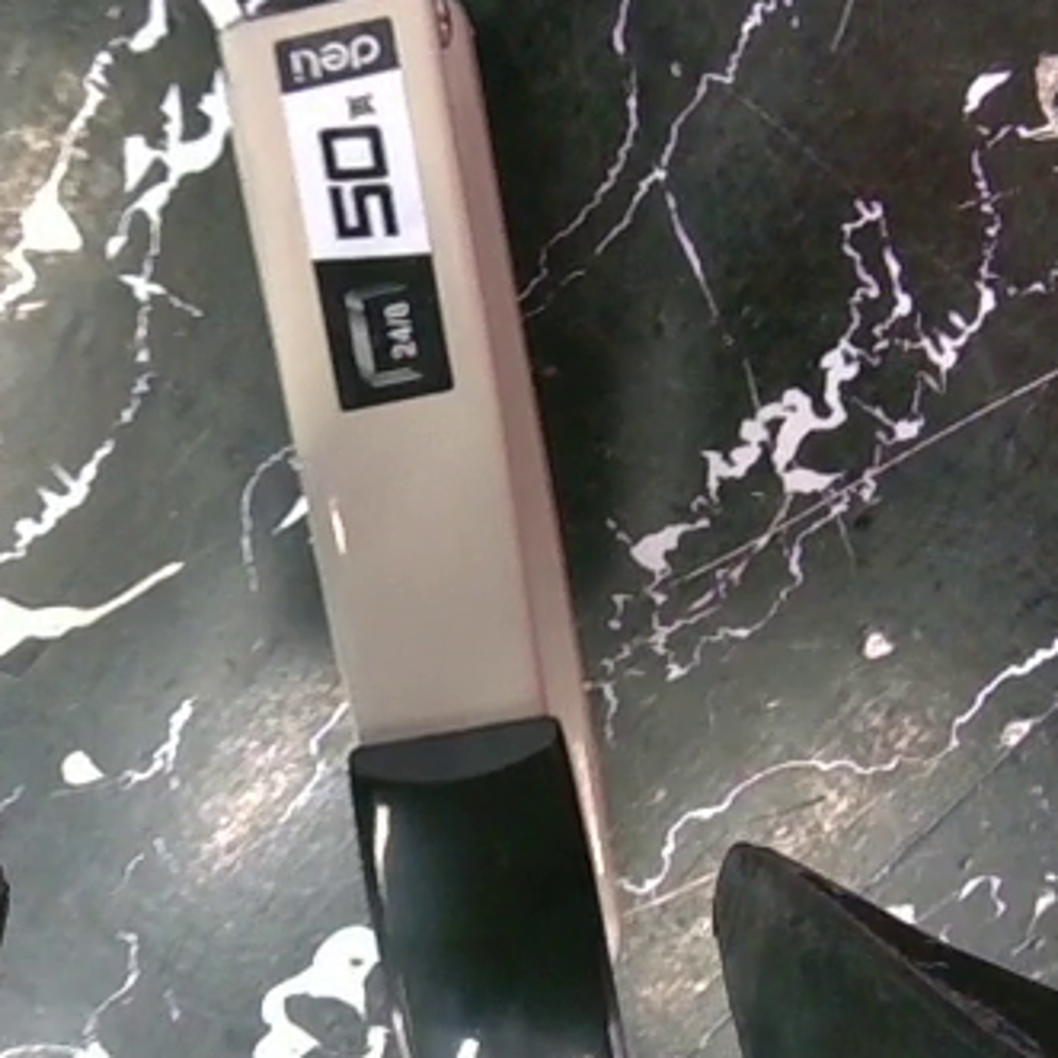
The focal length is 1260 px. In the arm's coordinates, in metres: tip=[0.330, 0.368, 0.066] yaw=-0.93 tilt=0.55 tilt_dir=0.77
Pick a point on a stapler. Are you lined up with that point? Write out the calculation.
Stapler: at (353, 97)
Where the gripper would land: (362, 882)
Gap right in the image: about 0.000 m
Gap up in the image: about 0.086 m
Image right, in the arm's axes = (cos(yaw), sin(yaw)) = (cos(-0.93), sin(-0.93)) = (0.598, -0.802)
Image up, in the arm's axes = (-sin(yaw), cos(yaw)) = (0.802, 0.598)
Move = gap right * image right + gap up * image up = 0.000 * (0.598, -0.802) + 0.086 * (0.802, 0.598) = (0.069, 0.051) m
Goal = tip + move = (0.330, 0.368) + (0.069, 0.051) = (0.399, 0.419) m
Distance to move = sqrt(0.069^2 + 0.051^2) = 0.086 m
Lined up (within 0.02 m)? 0.086 >= 0.02, so no
